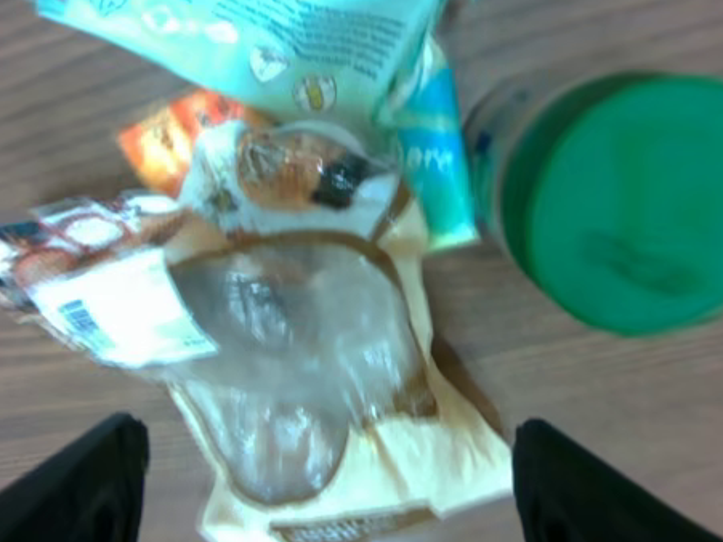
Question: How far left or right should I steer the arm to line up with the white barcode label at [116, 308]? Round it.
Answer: Approximately 0.07 m to the left.

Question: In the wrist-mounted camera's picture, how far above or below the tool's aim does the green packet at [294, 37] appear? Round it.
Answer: 0.07 m up in the wrist view.

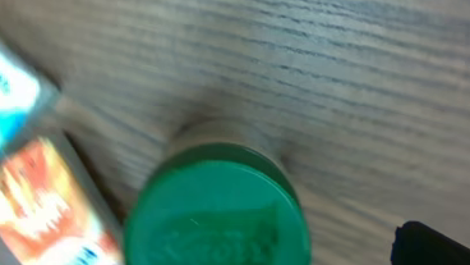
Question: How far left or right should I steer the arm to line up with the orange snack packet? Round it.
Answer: Approximately 0.08 m to the left.

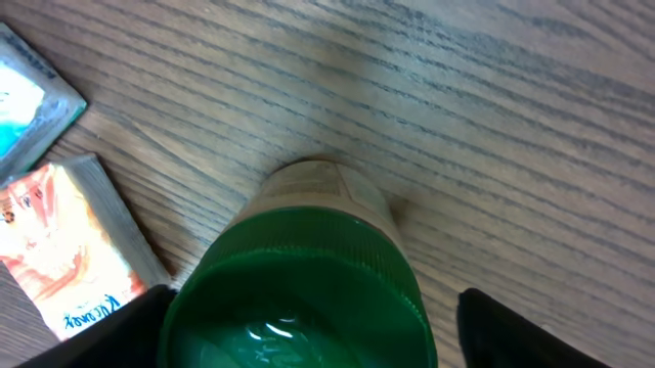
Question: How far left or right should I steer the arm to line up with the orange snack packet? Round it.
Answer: Approximately 0.11 m to the left.

